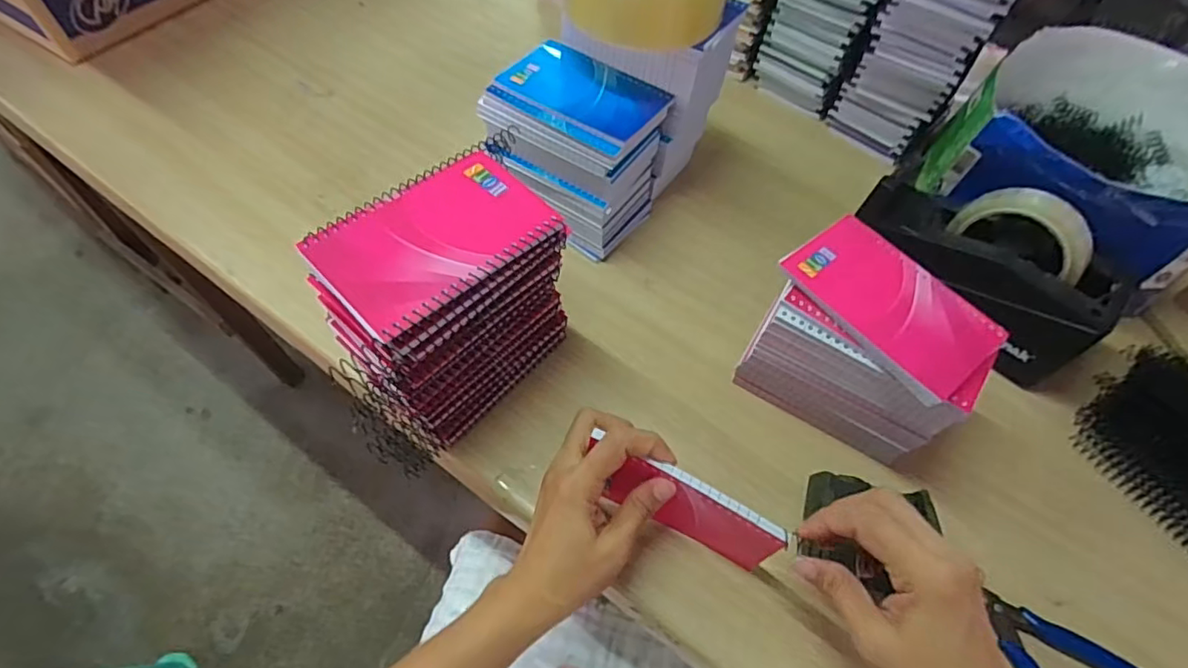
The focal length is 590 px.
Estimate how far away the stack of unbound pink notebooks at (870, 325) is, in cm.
42.8
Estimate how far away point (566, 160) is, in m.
0.48
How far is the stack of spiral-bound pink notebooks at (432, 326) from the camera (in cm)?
40.7
